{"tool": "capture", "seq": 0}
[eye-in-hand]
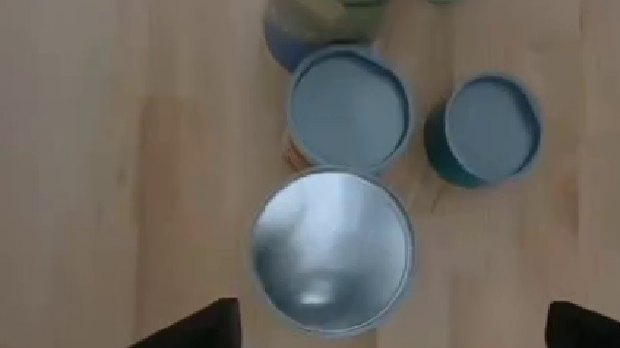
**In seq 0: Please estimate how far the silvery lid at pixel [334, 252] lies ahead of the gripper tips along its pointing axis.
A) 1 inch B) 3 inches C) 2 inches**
B

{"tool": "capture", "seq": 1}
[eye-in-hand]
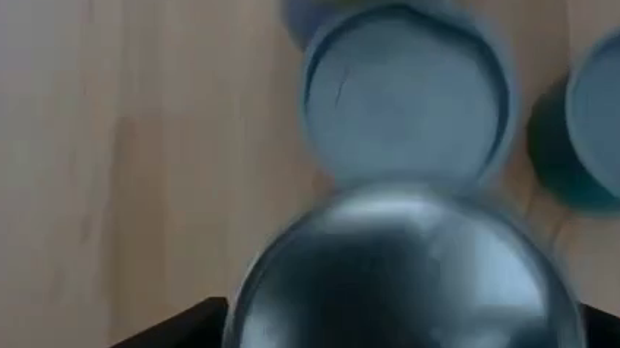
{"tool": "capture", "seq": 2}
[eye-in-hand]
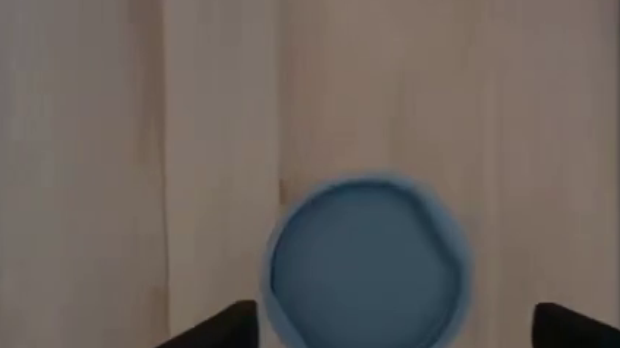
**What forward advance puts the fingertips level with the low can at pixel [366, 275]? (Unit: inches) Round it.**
2 inches

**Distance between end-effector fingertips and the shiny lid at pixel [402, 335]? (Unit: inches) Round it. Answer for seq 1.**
1 inch

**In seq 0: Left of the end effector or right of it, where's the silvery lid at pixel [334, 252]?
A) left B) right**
A

